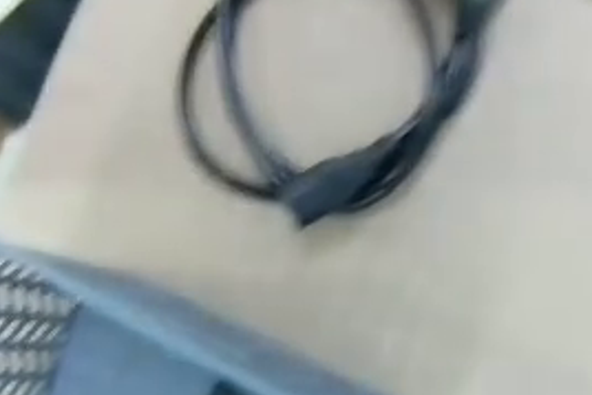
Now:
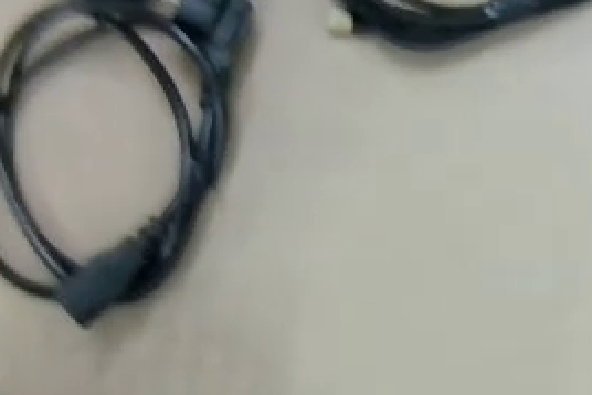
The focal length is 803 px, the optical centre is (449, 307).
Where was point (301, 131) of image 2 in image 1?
[547, 79]
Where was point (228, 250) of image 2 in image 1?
[455, 179]
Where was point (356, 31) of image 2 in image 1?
out of view
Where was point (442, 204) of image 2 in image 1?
out of view
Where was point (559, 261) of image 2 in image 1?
out of view
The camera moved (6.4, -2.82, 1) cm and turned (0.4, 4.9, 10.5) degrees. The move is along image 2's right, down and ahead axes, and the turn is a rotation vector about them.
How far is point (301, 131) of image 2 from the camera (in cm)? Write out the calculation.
Match in image 1: (547, 79)
Lens distortion: too large to triangulate
Estimated depth: about 36.6 cm
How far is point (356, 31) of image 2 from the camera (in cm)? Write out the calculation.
Match in image 1: out of view, so can't triangulate
Estimated depth: about 36.0 cm
